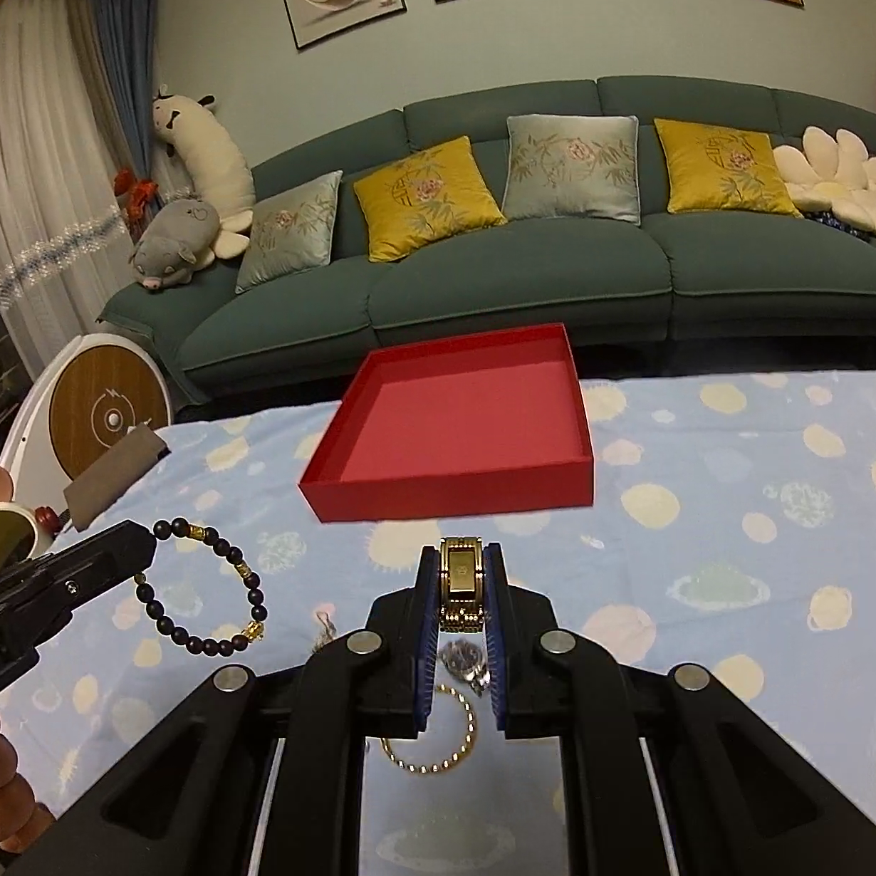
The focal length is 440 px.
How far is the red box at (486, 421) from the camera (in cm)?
43.0
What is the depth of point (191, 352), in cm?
118.1
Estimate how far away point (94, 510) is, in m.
0.48
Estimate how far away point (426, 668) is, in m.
0.08
